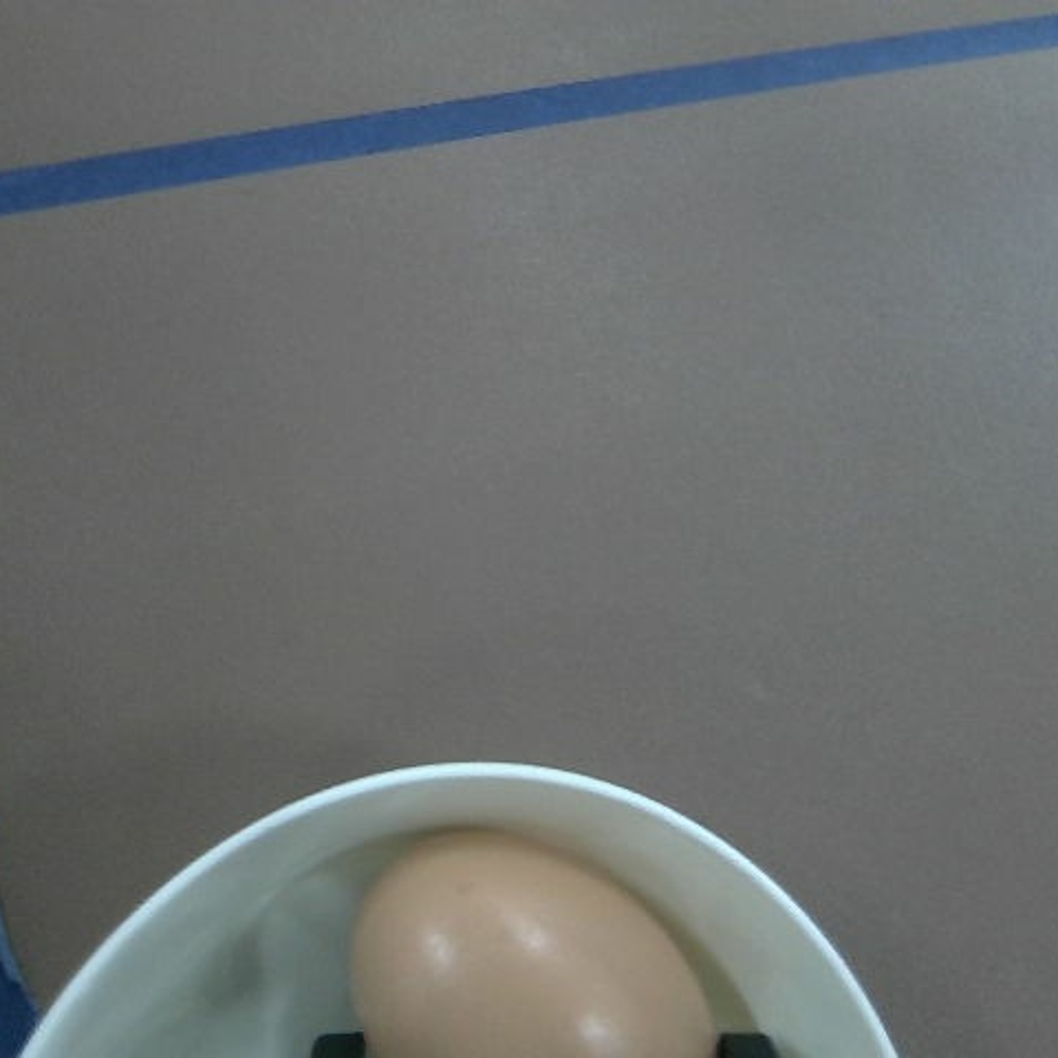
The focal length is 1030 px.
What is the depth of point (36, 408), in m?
0.188
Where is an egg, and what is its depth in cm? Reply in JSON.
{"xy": [497, 946], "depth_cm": 13.9}
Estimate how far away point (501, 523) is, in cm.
19.7
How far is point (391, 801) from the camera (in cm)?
14.7
